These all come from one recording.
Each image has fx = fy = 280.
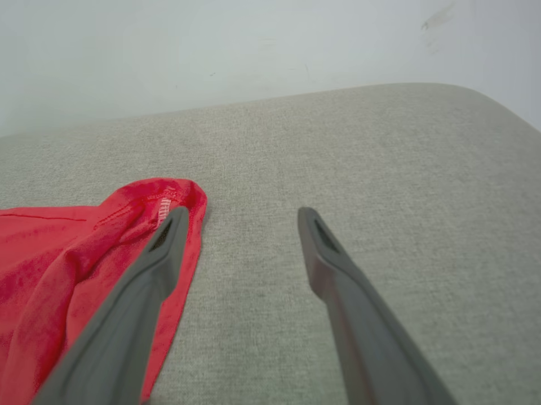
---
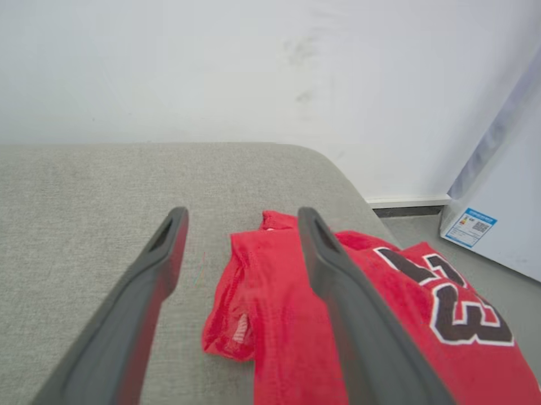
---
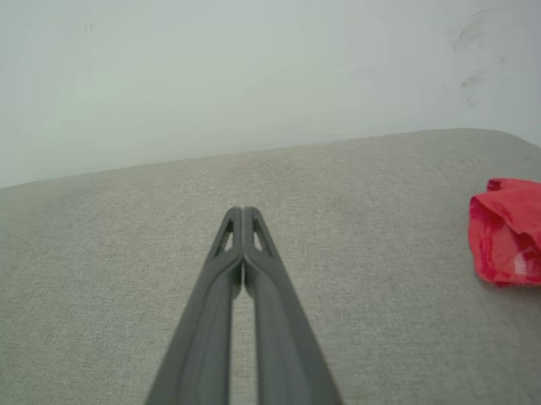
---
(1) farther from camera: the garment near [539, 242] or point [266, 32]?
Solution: point [266, 32]
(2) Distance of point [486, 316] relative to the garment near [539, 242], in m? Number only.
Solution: 0.062
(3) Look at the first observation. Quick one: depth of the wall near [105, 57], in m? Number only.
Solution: 0.427
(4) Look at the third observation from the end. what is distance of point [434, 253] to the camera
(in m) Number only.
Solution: 0.172
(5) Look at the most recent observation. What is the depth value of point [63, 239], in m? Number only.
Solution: 0.322
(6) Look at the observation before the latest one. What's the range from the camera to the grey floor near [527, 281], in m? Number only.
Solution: 0.866
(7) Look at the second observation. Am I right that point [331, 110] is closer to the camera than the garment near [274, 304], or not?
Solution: No
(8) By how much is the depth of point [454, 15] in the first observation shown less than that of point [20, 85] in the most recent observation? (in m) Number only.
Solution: 0.135
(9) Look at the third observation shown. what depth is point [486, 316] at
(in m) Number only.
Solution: 0.205
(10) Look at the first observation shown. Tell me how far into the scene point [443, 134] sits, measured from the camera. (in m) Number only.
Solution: 0.261
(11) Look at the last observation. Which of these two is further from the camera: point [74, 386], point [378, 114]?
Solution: point [378, 114]
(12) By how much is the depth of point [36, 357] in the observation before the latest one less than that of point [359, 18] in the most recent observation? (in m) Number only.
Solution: 0.363
